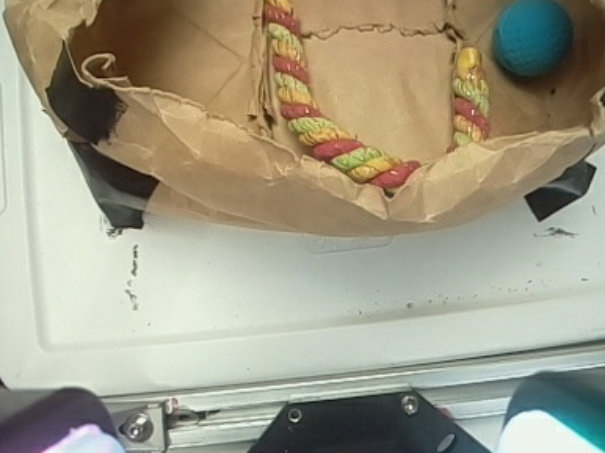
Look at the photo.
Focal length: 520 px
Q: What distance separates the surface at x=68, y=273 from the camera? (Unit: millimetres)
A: 289 mm
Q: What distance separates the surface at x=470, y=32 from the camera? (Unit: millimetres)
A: 293 mm
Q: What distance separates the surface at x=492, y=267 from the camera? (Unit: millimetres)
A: 284 mm
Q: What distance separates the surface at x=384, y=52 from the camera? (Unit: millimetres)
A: 293 mm
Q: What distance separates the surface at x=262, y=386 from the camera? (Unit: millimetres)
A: 280 mm
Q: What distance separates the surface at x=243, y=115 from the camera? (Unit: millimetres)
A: 285 mm
